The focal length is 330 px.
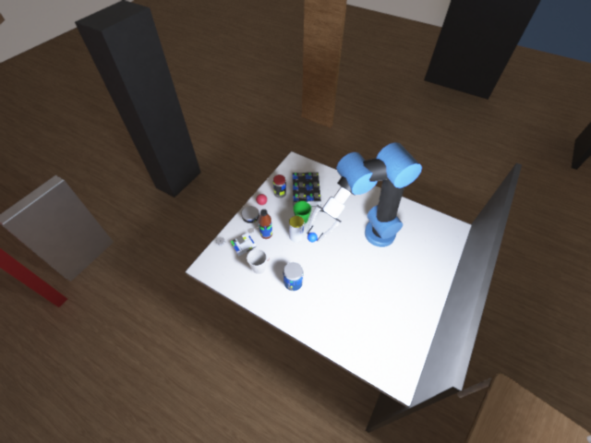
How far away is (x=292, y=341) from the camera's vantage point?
6.828 ft

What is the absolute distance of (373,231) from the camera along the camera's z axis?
150.3cm

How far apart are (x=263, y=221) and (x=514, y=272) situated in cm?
197.4

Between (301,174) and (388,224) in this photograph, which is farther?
(301,174)

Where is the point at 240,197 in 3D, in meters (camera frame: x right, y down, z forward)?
(-0.455, -0.195, 2.772)

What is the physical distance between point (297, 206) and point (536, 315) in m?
1.820

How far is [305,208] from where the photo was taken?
1579 mm

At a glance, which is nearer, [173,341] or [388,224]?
[388,224]

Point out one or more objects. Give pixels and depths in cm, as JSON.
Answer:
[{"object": "can", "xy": [250, 214], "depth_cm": 157.1}, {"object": "cup", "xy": [302, 209], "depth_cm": 159.1}, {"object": "jar", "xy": [279, 185], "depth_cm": 160.0}]

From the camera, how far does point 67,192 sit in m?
2.016

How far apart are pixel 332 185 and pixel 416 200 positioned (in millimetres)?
1313

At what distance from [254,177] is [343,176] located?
1777 mm

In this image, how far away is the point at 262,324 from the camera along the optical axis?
2.146 meters

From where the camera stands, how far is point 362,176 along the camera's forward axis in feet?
3.818

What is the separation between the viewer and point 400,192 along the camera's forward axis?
4.075 ft

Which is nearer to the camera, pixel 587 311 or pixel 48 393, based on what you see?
pixel 48 393

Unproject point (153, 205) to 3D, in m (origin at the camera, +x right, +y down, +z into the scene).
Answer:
(-1.153, -0.131, 2.721)

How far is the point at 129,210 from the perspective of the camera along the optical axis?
2686mm
